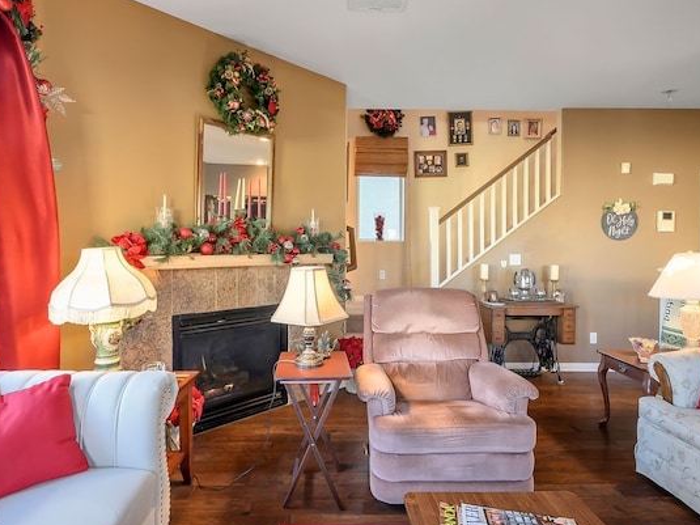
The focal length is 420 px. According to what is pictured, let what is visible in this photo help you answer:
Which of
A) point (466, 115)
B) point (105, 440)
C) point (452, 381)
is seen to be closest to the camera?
point (105, 440)

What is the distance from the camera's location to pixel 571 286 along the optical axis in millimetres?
4507

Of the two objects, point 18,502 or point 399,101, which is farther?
point 399,101

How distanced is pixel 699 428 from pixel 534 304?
2148 mm

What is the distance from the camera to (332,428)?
2.96m

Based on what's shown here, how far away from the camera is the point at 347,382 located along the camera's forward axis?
3711mm

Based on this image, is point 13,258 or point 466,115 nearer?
point 13,258

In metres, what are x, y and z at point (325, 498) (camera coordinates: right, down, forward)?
(-0.13, 1.18, 2.14)

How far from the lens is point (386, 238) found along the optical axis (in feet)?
18.9

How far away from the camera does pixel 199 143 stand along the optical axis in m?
2.88

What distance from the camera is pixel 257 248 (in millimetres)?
3110

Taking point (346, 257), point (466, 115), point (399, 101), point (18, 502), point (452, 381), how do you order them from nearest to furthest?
point (18, 502), point (452, 381), point (346, 257), point (399, 101), point (466, 115)

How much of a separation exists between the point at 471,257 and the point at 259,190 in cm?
251

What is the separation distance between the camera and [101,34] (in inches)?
94.9

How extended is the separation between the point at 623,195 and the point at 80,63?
16.1 ft

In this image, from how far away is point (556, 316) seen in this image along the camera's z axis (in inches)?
165

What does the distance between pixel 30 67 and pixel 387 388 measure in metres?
2.27

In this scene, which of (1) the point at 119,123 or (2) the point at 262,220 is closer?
(1) the point at 119,123

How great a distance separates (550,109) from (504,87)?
96 cm

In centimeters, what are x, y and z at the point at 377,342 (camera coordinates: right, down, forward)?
(16, 48, 256)

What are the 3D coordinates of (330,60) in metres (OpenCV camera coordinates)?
(-0.16, -1.63, 3.37)

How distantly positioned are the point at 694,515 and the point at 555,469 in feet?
2.00

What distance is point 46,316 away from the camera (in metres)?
2.00
